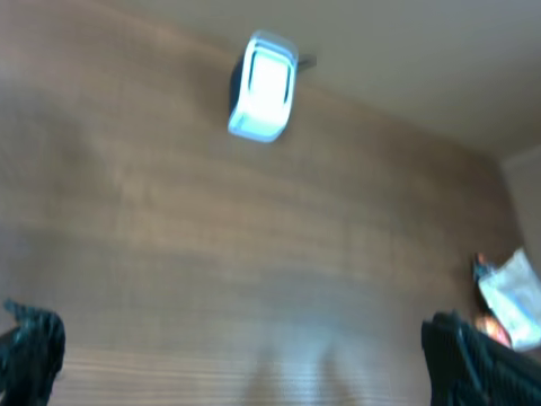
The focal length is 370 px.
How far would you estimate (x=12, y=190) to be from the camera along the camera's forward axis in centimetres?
39.2

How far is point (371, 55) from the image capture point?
27.10 inches

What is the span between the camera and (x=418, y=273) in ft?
2.266

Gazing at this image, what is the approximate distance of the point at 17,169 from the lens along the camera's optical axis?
0.403 meters

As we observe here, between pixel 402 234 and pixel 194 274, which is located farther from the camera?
pixel 402 234

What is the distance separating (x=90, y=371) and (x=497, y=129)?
97.8cm

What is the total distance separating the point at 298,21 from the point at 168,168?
13.23 inches

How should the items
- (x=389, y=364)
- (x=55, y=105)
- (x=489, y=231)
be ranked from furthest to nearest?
(x=489, y=231) → (x=389, y=364) → (x=55, y=105)

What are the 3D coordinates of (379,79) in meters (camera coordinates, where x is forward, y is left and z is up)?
(0.745, -0.216, 0.247)

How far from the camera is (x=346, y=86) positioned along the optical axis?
2.491 ft

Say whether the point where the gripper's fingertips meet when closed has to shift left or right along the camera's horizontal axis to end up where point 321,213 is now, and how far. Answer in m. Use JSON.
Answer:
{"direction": "right", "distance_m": 0.092}

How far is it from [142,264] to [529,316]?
2.297 feet

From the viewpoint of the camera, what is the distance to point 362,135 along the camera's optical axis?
2.494 feet

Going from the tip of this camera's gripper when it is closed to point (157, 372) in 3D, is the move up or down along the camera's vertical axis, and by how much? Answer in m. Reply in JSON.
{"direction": "down", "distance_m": 0.158}

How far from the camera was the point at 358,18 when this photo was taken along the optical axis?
613 mm

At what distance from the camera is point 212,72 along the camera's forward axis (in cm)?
61.4

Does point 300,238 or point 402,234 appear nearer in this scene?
point 300,238

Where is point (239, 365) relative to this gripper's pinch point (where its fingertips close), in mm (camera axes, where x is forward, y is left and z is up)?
(360, 32, -170)

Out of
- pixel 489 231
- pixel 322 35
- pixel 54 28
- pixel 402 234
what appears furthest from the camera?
pixel 489 231

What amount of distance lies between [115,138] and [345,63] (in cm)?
45.2

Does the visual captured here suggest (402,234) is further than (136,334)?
Yes

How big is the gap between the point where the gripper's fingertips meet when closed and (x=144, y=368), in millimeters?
365

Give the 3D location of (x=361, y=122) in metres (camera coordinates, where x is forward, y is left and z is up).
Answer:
(0.775, -0.187, 0.168)

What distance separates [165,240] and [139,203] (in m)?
0.059

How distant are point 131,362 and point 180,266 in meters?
0.124

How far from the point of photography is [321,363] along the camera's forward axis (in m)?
0.517

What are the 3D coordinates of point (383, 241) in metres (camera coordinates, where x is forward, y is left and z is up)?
(0.674, -0.203, -0.070)
